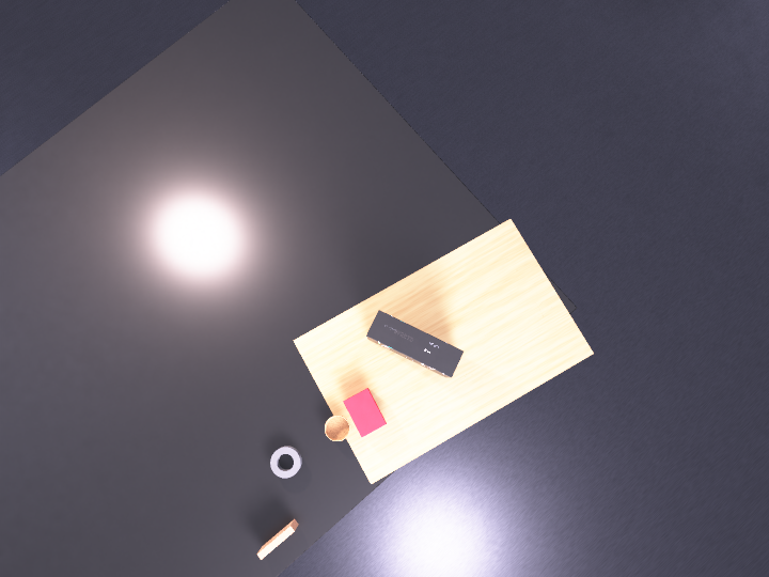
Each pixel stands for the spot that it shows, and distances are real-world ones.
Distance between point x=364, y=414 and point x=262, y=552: 12 inches
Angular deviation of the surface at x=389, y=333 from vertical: 90°
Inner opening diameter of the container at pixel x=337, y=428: 2 inches
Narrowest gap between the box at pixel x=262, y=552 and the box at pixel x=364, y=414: 8 inches
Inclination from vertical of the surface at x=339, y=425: 90°
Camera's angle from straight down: 8°
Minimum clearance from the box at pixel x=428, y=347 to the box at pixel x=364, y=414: 3 inches
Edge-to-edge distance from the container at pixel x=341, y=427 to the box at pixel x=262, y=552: 6 inches
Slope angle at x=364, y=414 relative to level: 0°
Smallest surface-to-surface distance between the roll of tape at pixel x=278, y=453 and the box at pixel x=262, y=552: 3 inches
